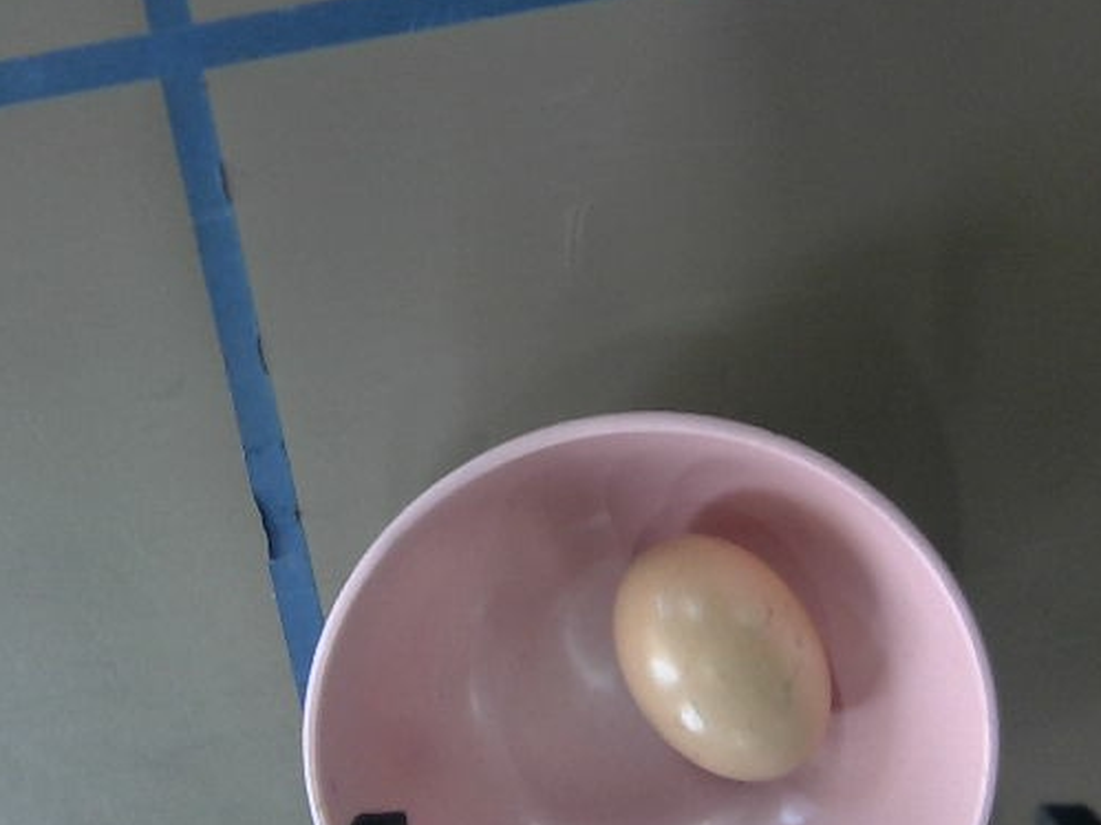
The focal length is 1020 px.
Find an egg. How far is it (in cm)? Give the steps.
Location: (722, 658)
Edge pixels: (648, 549), (795, 769)
Size in pixels = √((795 - 648)² + (769 - 549)²) = 265 px
Physical size ≈ 5.6 cm
Depth = focal length × physical size / size in pixels = 1020 × 5.6 / 265 = 21.6 cm
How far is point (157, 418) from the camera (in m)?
0.24
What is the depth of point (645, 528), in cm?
23.6
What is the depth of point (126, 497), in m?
0.24
